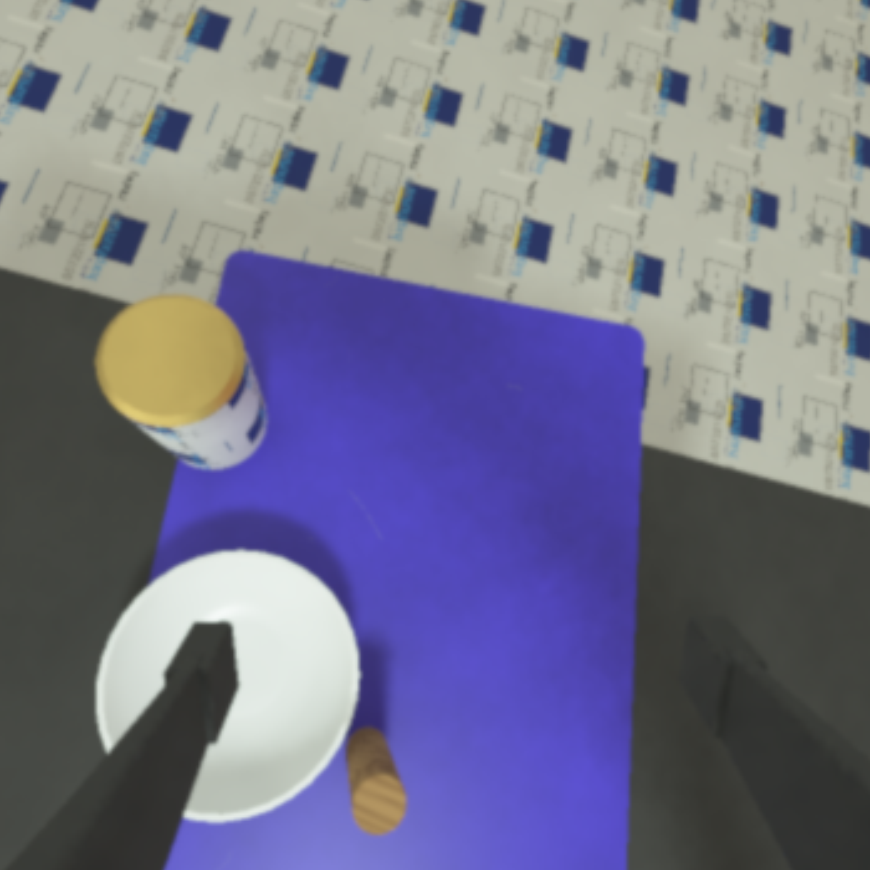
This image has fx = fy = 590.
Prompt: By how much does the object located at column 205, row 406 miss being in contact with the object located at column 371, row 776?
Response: about 181 millimetres

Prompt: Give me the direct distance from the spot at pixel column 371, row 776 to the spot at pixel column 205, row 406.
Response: about 189 millimetres

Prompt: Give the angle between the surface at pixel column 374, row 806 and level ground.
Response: about 0 degrees

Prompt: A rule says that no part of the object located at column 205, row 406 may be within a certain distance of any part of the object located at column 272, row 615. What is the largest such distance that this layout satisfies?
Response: about 55 millimetres

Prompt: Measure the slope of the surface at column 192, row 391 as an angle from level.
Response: about 0 degrees

